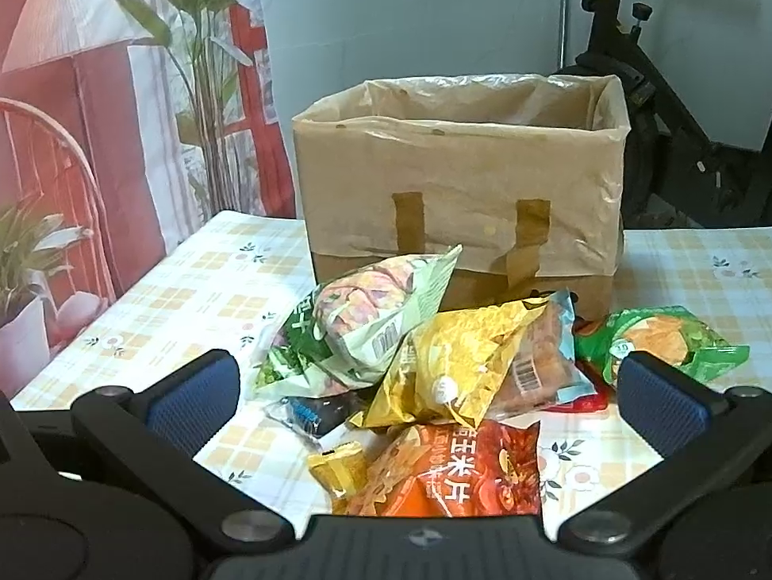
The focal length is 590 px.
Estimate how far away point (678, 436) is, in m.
0.094
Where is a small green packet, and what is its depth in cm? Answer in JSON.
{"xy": [666, 334], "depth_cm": 43.9}
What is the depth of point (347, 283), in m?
0.464
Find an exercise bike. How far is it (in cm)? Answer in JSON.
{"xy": [707, 175], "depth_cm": 136.0}
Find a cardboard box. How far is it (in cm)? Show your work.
Location: (464, 179)
Edge pixels: (298, 185), (621, 197)
Span in pixels = sqrt((621 - 298)^2 + (197 - 185)^2) = 323 px
Physical span: about 29.7 cm
Distance = focal length * physical span / span in pixels = 590 * 29.7 / 323 = 54.3 cm
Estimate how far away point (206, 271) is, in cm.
74.7
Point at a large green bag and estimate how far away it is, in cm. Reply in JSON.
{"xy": [353, 330], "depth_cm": 41.6}
